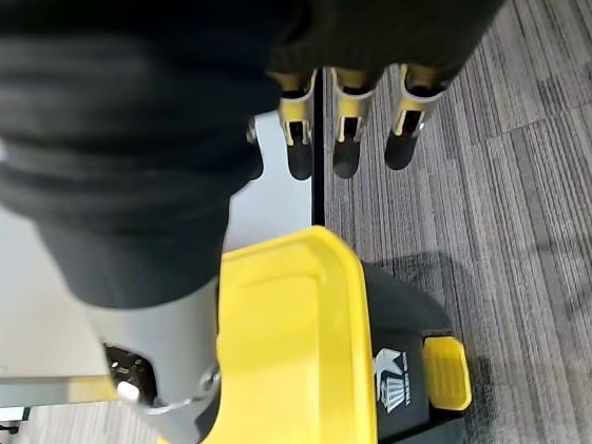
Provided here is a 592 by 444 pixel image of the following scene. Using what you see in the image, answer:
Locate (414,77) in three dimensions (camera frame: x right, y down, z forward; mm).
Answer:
(42, -51, 123)

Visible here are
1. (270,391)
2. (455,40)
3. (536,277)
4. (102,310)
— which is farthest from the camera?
(536,277)

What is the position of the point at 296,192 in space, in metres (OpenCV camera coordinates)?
(0.001, -0.076, 0.854)

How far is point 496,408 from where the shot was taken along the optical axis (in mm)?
535

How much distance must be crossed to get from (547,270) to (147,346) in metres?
0.662

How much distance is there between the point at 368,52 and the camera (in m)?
0.076

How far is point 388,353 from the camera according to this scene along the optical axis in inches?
14.45

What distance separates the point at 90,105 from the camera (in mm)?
44

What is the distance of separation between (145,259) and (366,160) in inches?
32.20

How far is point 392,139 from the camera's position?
6.73 inches

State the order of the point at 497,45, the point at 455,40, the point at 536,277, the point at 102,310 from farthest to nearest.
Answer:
1. the point at 497,45
2. the point at 536,277
3. the point at 455,40
4. the point at 102,310

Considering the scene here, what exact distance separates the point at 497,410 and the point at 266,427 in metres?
0.426

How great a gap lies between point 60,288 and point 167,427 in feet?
1.343

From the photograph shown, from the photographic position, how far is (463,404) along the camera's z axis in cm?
52.1

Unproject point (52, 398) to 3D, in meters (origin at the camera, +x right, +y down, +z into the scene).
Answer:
(-0.276, 0.200, 0.357)

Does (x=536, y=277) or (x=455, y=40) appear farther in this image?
(x=536, y=277)

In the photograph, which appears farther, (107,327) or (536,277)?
(536,277)

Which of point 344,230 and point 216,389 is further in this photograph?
point 344,230

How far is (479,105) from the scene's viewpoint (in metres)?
0.700

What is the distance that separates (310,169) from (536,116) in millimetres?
645

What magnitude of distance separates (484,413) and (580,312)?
21.7 cm

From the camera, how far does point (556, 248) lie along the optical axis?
55.7 cm

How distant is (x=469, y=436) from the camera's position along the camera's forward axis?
0.544 metres
